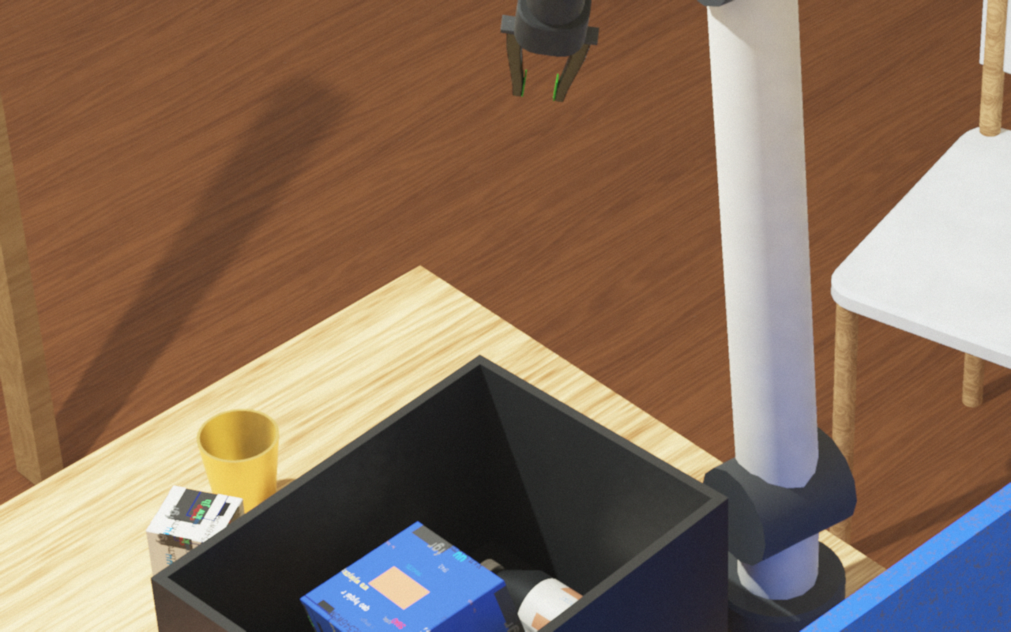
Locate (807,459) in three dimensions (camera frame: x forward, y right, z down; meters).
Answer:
(2.834, 0.268, 0.127)

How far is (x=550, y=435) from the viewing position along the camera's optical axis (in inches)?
113.53

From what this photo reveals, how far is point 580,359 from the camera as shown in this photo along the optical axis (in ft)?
15.014

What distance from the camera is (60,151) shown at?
503.9 cm

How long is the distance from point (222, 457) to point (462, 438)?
0.278m

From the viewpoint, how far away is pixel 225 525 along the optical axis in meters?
2.877

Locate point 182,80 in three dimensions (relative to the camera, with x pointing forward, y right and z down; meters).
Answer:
(5.184, -0.526, -0.383)

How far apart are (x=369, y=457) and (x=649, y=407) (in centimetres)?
167.4

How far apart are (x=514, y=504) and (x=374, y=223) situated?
6.263ft

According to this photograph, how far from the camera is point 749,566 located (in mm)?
2909

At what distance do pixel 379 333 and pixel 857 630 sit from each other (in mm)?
1038

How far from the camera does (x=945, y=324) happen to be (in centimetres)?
387.1

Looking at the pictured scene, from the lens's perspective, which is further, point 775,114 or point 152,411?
point 152,411

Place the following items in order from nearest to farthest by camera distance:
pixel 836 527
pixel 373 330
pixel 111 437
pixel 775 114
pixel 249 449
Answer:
1. pixel 775 114
2. pixel 249 449
3. pixel 373 330
4. pixel 836 527
5. pixel 111 437

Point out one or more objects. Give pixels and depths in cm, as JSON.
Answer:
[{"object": "cup", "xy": [240, 454], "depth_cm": 309.4}]

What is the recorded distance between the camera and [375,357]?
3275 mm

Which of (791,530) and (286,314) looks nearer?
(791,530)

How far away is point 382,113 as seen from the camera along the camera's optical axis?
508.6cm
